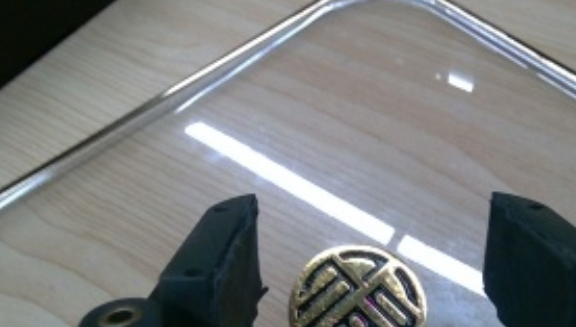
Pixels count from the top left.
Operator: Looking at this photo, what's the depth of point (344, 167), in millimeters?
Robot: 164 mm
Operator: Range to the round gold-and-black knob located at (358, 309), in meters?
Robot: 0.105 m
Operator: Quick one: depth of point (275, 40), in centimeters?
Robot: 21.2 cm
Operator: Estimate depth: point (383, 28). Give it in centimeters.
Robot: 20.5 cm
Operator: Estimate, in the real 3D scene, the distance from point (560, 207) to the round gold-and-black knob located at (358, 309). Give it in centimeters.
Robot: 8.4 cm
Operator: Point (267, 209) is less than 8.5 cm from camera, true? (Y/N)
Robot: N
